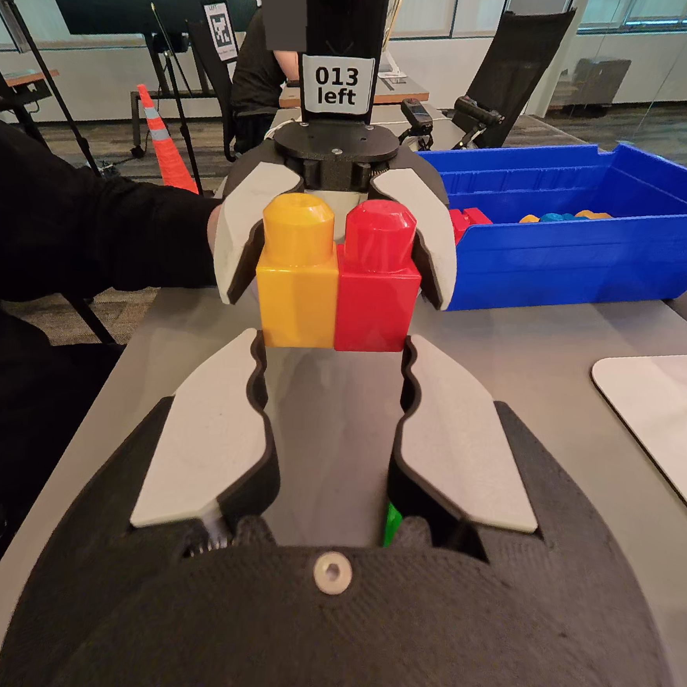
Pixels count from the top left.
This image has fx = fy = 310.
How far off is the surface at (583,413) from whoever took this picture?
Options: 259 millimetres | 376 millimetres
259 millimetres
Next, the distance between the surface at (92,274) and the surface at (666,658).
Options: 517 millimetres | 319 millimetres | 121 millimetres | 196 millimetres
517 millimetres
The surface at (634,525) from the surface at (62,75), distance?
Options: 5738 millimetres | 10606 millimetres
5738 millimetres
